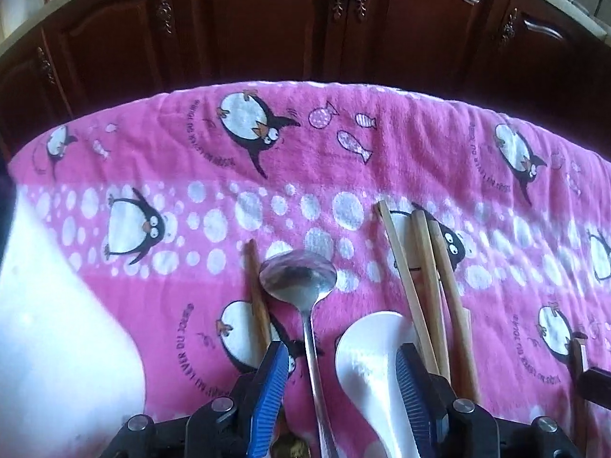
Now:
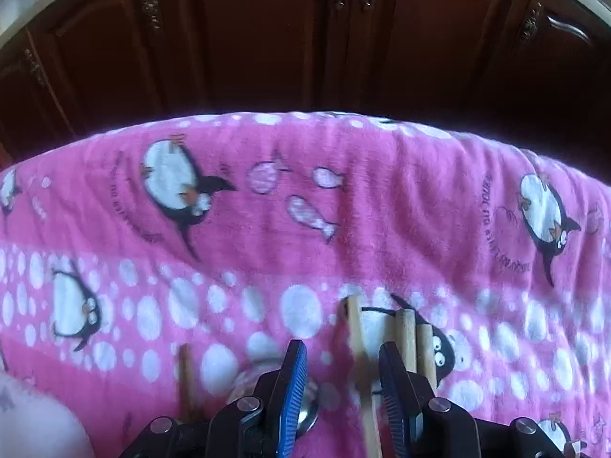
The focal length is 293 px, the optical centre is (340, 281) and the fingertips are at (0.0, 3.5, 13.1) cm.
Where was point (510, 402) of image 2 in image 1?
[514, 286]
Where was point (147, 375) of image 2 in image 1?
[212, 269]
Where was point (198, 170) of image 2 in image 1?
[268, 112]
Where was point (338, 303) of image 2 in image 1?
[374, 206]
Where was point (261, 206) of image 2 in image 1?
[318, 136]
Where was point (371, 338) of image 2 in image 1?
[401, 231]
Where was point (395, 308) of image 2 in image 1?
[416, 212]
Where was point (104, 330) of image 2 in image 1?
[167, 241]
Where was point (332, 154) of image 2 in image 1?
[367, 105]
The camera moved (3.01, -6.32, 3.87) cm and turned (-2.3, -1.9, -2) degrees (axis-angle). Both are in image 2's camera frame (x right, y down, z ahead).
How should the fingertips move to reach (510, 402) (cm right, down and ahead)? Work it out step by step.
Match in image 1: (514, 286)
Lens distortion: too large to triangulate
Estimated depth ~ 12.6 cm
Right of the camera ~ 8.9 cm
Down from the camera ~ 6.4 cm
From the fingertips = (right, down, depth) - fingertips = (8.9, 6.4, 12.6) - (0.0, 3.5, 13.1) = (8.9, 2.9, -0.5) cm
Is that point where the fingertips would close? no
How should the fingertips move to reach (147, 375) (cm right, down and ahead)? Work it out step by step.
Match in image 1: (212, 269)
Lens distortion: too large to triangulate
Estimated depth ~ 11.9 cm
Right of the camera ~ -9.8 cm
Down from the camera ~ 4.8 cm
From the fingertips = (right, down, depth) - fingertips = (-9.8, 4.8, 11.9) - (0.0, 3.5, 13.1) = (-9.8, 1.3, -1.2) cm
Is that point where the fingertips would close? no
